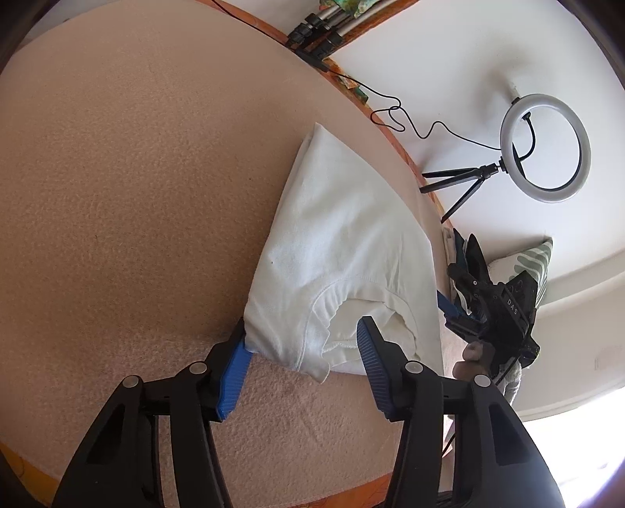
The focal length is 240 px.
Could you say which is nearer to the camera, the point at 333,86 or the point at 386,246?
the point at 386,246

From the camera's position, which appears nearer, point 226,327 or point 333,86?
point 226,327

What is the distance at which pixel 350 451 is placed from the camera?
0.144 metres

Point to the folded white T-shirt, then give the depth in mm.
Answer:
[344, 250], 166 mm

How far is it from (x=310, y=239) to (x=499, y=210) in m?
0.804

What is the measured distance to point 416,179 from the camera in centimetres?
49.4

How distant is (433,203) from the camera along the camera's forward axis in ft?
1.807

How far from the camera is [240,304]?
125 millimetres

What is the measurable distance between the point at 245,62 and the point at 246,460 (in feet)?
1.138

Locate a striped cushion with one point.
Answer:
(537, 262)

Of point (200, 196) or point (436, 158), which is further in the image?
point (436, 158)

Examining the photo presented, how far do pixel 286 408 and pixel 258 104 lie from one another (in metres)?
0.242

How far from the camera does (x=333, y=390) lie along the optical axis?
0.503 ft

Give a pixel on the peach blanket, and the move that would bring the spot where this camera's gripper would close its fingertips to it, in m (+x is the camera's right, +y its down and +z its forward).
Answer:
(129, 188), offset (-0.092, -0.072, -0.035)

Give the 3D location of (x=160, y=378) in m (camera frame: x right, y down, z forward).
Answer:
(-0.066, 0.053, 0.083)

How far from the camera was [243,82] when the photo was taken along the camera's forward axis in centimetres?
18.1

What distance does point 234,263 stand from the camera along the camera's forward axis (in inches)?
5.08

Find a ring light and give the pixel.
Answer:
(545, 147)

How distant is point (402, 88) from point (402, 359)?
535mm

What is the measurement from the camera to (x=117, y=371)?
70 millimetres

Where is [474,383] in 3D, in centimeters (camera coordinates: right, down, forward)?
(5.8, 4.3, 6.0)
